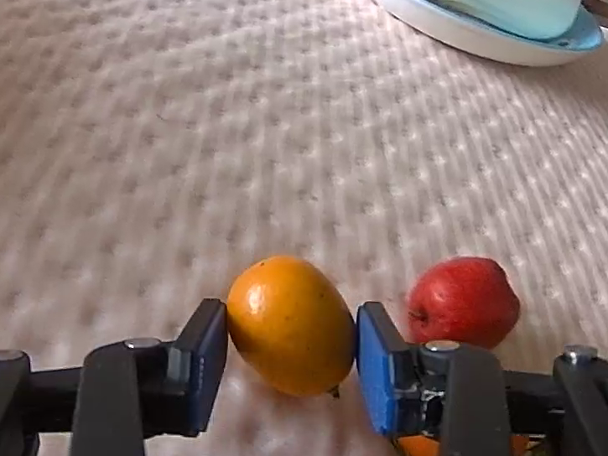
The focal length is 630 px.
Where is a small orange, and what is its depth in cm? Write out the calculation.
Pixel: (292, 327)
Opposite edges: (251, 267), (332, 387)
Apparent span = √((332 - 251)² + (387 - 267)²) = 145 px
Physical span ≈ 3.6 cm
Depth = focal length × physical span / apparent span = 630 × 3.6 / 145 = 15.6 cm
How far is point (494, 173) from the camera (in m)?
0.289
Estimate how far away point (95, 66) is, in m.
0.279
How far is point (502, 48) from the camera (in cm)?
36.7
